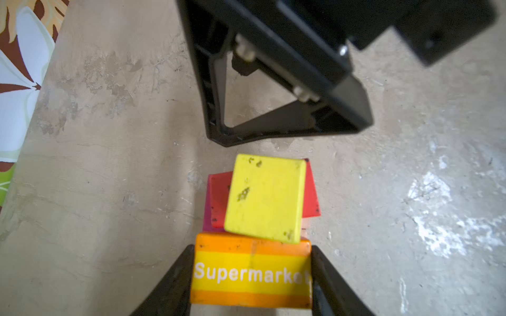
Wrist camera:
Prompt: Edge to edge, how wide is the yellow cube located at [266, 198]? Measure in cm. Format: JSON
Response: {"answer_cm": 2.8}

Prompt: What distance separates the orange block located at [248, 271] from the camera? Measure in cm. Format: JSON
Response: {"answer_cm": 8.6}

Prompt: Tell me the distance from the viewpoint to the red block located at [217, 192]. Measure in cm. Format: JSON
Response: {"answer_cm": 10.5}

